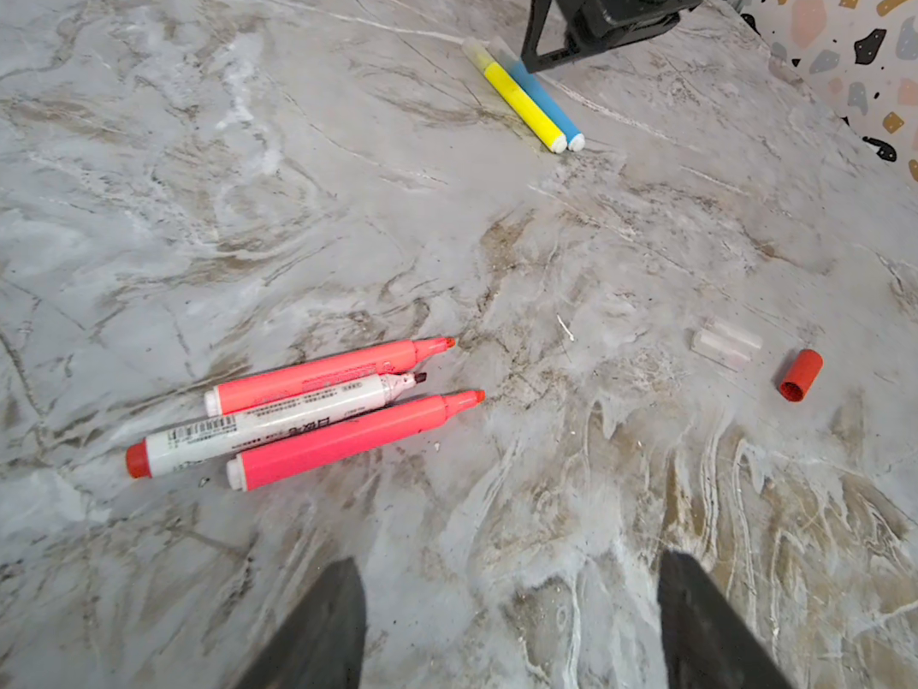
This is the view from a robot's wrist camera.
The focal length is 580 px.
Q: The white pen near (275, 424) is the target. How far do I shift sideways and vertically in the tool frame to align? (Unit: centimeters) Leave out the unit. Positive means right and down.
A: (-10.5, 8.7)
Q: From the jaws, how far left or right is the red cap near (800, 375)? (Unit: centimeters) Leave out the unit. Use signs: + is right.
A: 19.2
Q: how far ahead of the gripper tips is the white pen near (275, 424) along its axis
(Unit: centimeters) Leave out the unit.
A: 14.1
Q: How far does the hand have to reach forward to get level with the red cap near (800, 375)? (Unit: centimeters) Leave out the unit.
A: 24.9
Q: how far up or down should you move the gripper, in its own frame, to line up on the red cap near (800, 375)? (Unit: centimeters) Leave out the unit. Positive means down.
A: 14.5
